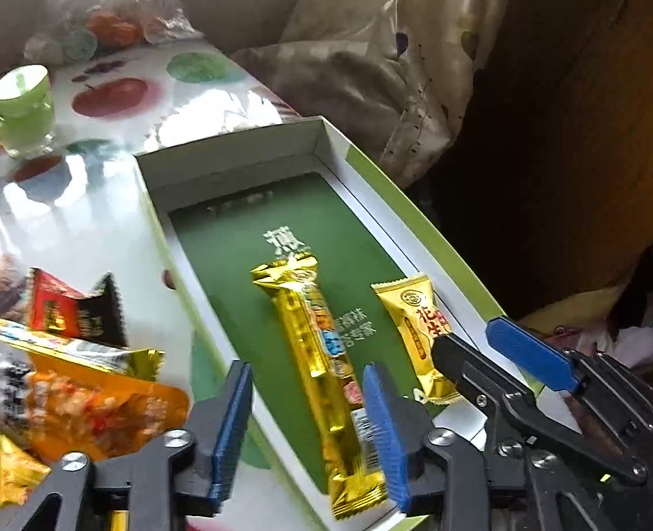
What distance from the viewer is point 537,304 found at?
810 mm

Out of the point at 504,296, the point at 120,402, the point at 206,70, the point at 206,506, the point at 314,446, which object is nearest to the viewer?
the point at 206,506

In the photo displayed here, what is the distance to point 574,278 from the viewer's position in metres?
0.71

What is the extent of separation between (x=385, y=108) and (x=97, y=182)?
486mm

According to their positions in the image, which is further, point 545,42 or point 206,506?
point 545,42

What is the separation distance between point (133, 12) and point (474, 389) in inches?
18.40

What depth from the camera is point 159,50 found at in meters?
0.35

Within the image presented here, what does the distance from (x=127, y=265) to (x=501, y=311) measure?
217 millimetres

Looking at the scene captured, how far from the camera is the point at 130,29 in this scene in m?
0.32

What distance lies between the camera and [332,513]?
0.12 meters

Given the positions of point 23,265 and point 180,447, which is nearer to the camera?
point 180,447

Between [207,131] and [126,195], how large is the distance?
9.5 centimetres

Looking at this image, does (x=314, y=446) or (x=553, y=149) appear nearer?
(x=314, y=446)

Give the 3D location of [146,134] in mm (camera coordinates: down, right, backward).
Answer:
(-111, -147, -248)

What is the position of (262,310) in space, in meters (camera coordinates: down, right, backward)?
(0.024, -0.034, -0.185)

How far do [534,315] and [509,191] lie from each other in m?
0.31

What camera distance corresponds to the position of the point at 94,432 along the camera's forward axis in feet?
0.36

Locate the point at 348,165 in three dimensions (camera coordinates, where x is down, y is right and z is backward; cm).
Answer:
(-7.4, 1.7, -25.2)

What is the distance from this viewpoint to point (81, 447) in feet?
0.35

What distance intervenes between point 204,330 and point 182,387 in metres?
0.03

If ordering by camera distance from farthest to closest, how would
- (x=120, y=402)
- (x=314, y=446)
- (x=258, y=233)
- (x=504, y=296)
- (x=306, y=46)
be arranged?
(x=504, y=296), (x=306, y=46), (x=258, y=233), (x=314, y=446), (x=120, y=402)

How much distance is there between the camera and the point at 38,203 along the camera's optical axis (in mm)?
182

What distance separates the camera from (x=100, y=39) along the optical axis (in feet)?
0.98
